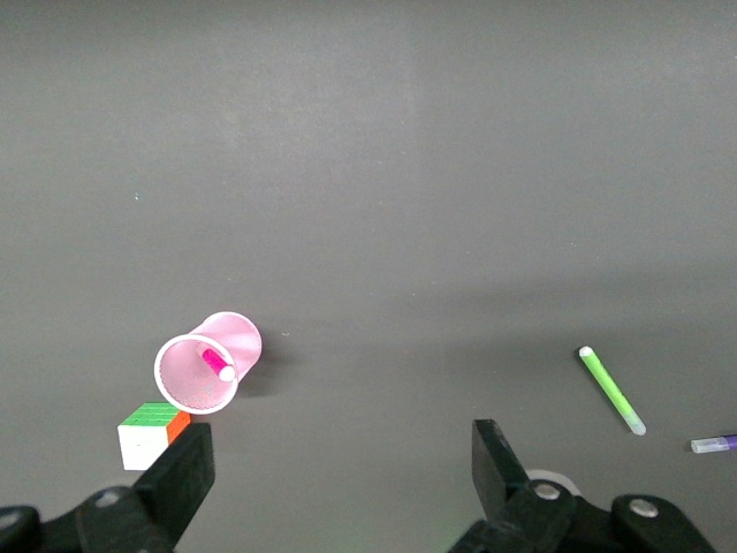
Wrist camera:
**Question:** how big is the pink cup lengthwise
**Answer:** 12.5 centimeters

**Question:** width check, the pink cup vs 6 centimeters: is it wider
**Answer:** yes

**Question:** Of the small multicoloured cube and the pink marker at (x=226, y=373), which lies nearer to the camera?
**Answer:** the pink marker

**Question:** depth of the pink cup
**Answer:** 52.3 centimeters

